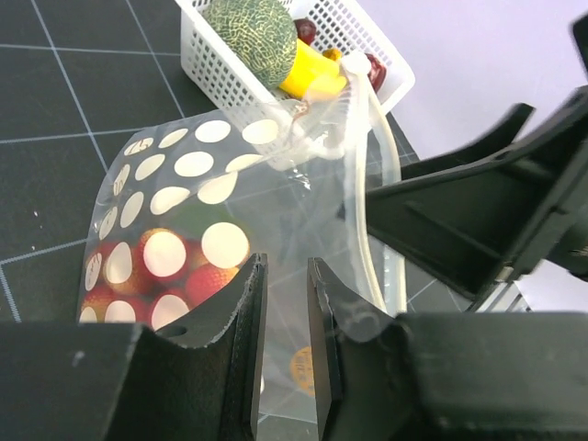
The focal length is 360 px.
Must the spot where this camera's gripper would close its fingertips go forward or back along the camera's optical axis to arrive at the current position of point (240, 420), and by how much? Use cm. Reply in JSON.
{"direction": "back", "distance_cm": 7.2}

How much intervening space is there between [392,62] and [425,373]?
65.2cm

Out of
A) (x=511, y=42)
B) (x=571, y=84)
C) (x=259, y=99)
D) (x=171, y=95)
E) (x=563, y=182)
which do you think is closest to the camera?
(x=563, y=182)

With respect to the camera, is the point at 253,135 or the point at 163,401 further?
the point at 253,135

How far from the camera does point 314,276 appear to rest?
0.391ft

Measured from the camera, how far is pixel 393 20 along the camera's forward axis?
0.727 meters

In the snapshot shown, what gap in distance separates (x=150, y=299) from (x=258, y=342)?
117 mm

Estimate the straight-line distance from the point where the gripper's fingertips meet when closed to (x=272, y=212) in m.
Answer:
0.059

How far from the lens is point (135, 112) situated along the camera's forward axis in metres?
0.397

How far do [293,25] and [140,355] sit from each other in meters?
0.462

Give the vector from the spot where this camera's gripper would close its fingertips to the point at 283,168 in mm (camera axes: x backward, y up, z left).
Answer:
(-54, 48, 3)

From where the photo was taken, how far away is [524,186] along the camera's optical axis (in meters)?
0.155

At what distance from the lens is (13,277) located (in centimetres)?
27.6

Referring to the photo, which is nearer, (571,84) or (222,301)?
(222,301)

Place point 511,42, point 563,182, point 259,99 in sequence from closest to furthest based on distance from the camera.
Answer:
1. point 563,182
2. point 259,99
3. point 511,42

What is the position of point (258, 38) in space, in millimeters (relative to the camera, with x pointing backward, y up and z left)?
(-388, 200, 39)

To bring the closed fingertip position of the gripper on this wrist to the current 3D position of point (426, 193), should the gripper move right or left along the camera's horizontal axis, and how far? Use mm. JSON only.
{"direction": "right", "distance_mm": 66}

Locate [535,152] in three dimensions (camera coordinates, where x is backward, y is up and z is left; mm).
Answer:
(-149, 29, -100)

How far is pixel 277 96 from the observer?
0.534 meters

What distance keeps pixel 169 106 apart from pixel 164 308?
1.000ft

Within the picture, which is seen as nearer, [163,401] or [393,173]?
[163,401]

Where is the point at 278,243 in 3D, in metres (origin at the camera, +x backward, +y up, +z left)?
(-0.197, -0.012, 0.009)

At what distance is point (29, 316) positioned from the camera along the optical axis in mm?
271

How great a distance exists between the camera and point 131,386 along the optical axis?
0.032 metres

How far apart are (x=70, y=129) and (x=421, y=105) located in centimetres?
62.6

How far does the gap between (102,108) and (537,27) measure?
64.8 cm

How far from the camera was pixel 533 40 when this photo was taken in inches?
22.64
